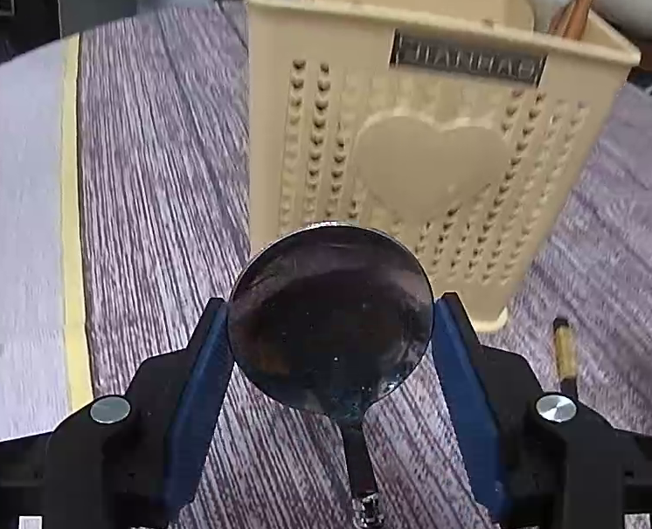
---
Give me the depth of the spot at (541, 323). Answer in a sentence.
It's roughly 27.2 centimeters from the lens.

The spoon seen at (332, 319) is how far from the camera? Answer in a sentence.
The camera is 11.4 centimeters from the spoon seen at (332, 319).

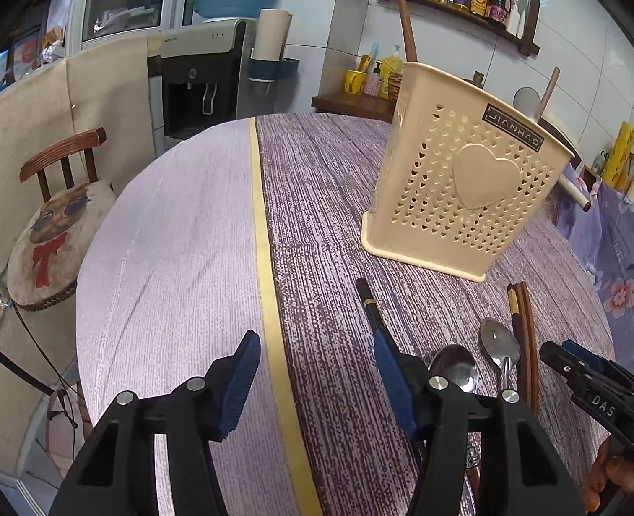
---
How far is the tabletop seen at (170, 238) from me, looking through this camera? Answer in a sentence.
I'd estimate 19.1 centimeters.

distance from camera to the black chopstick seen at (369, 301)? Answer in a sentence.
The depth is 17.4 centimeters.

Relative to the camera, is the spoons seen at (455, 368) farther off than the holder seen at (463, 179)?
no

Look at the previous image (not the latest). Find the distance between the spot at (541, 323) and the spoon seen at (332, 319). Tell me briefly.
Just about 19.6 centimeters.

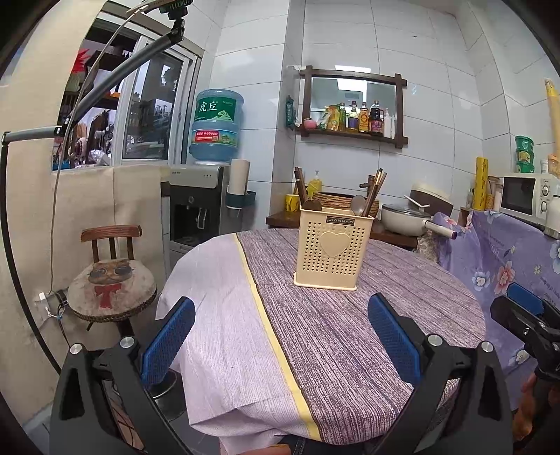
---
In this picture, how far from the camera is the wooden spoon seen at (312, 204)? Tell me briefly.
Maybe 42.0 centimeters.

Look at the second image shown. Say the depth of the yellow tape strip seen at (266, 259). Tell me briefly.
19.3 centimeters or so.

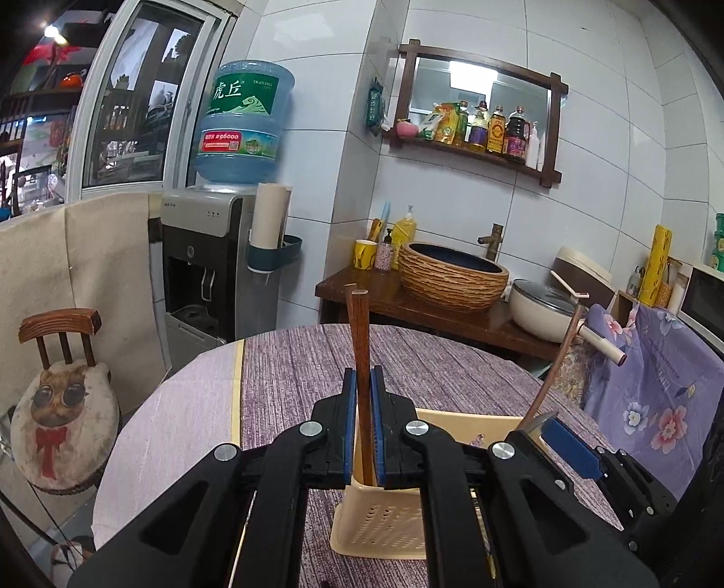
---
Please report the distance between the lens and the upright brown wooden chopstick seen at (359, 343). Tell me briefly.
11.3 centimeters or so.

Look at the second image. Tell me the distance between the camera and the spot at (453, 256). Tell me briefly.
20.3 centimeters or so.

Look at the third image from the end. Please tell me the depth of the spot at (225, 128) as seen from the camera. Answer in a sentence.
It's roughly 37.5 centimeters from the lens.

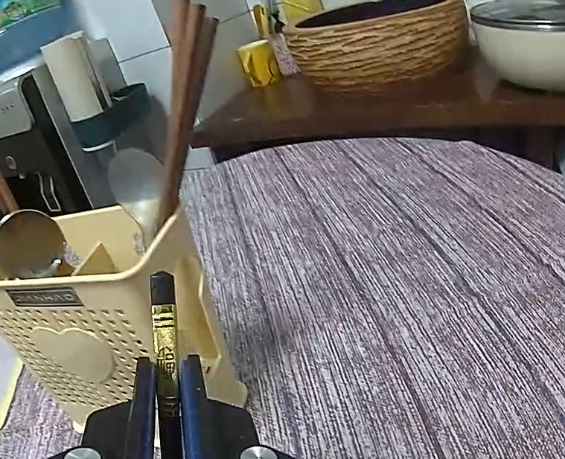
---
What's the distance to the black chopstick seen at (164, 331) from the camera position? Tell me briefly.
Roughly 11.9 centimeters from the viewpoint.

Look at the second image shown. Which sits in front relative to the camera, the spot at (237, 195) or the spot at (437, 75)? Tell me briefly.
Going with the spot at (437, 75).

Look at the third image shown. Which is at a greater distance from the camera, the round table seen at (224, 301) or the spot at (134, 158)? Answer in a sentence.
The spot at (134, 158) is further.

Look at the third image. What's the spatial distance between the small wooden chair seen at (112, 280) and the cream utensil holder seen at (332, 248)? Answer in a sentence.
The distance is about 63.1 centimeters.

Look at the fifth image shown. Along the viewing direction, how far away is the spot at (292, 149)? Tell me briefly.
67.8 centimeters from the camera.

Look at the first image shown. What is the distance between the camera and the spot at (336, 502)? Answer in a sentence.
It's 19.5 centimeters away.

